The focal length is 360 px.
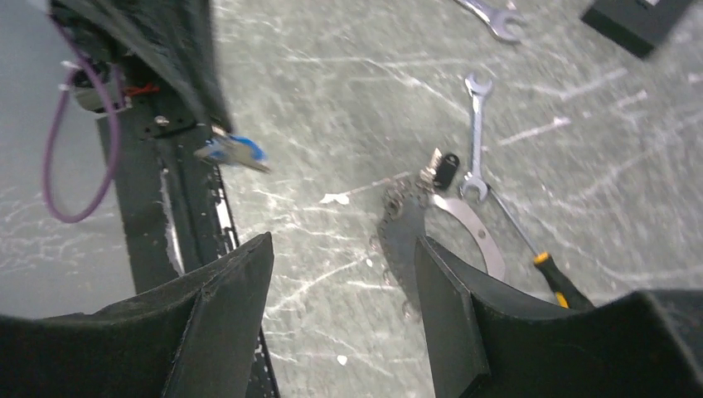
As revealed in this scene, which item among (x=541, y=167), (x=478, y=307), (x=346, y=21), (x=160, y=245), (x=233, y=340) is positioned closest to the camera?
(x=478, y=307)

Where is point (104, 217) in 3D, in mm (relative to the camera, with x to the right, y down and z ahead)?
(-294, 23, 413)

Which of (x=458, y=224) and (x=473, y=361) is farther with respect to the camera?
(x=458, y=224)

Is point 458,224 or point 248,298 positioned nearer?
point 248,298

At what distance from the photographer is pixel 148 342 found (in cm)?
6.1

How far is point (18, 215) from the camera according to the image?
16.30 inches

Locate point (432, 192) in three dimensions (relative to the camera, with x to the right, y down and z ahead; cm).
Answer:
(8.8, -0.5, 42.5)

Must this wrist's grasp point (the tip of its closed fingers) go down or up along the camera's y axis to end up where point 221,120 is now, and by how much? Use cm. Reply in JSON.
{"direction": "up", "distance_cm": 5.2}

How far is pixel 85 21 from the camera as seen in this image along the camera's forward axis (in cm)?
32.7

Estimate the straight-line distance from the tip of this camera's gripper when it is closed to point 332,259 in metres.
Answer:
0.264

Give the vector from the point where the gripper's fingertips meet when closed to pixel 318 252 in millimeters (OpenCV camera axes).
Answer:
(-39, 44, 260)

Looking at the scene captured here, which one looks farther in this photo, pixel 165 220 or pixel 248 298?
pixel 165 220

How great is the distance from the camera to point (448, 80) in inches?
18.16

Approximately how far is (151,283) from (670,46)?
71.5 centimetres

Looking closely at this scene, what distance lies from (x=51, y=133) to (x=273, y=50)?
11.40 inches

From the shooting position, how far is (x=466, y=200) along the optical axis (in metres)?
0.423

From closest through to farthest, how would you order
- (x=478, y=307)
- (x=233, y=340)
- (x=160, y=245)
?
(x=478, y=307) → (x=233, y=340) → (x=160, y=245)

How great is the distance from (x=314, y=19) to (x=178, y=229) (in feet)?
1.052

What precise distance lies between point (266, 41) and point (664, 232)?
21.40 inches

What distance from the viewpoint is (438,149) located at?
439 millimetres

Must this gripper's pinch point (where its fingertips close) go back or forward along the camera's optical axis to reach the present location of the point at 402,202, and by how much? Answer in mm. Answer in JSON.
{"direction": "forward", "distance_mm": 273}

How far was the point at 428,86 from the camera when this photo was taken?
1.506 ft

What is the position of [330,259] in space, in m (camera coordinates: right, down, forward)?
(-0.031, 0.071, 0.407)

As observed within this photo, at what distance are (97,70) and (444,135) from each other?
427 mm

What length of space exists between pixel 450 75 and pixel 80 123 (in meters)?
0.468

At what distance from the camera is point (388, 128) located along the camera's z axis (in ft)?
1.461

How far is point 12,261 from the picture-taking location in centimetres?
40.1
